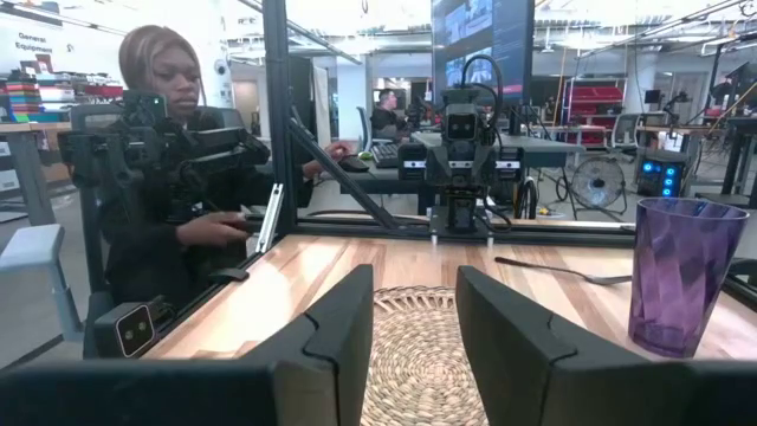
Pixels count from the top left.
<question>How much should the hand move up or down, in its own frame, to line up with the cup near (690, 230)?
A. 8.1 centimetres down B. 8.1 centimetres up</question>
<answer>A.</answer>
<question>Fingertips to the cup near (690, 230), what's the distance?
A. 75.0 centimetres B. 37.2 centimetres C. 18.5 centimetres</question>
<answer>B.</answer>
